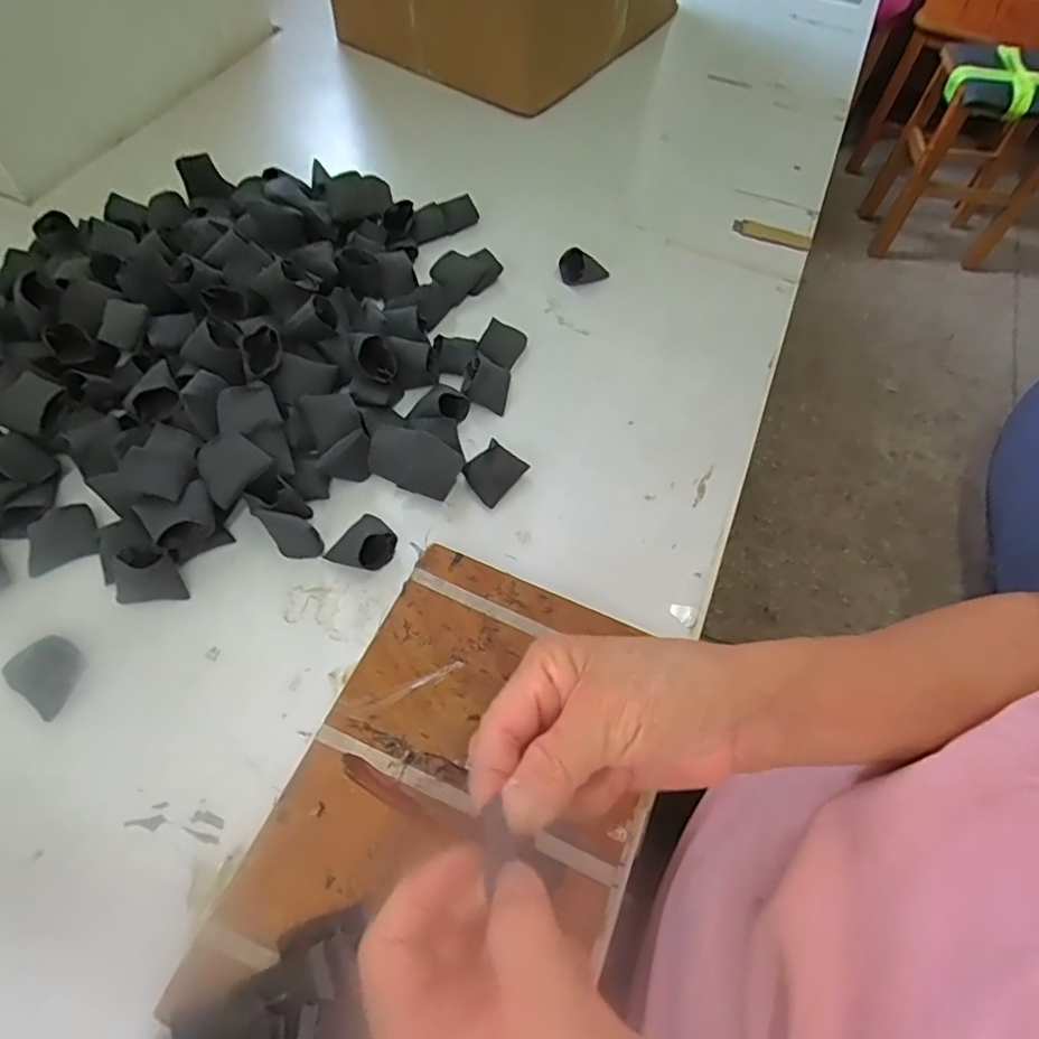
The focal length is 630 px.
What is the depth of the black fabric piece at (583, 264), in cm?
56.9
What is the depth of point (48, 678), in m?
0.364
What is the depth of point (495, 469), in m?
0.440
